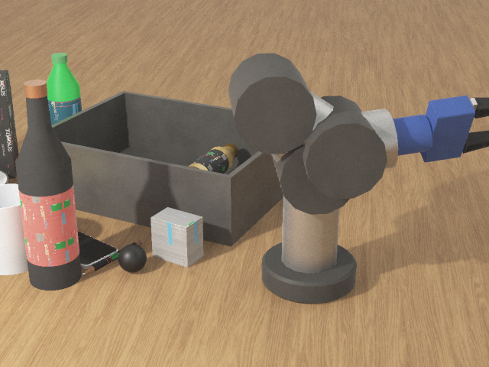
How wide must the gripper open to fit around the ball? Reply in plain English. Answer: A grasp on the ball requires a jaw opening of about 0.04 m.
the box near (177, 237), width
Reply in plain English. Answer: To grasp the box near (177, 237), the gripper must open about 0.08 m.
Is the bottle near (46, 198)'s width bigger than 0.2 m? (yes/no) Answer: no
What distance separates the bottle near (46, 198) from the pencil near (108, 260)? Reply in plain English. Answer: The pencil near (108, 260) lies at a distance from the bottle near (46, 198) of about 0.17 m.
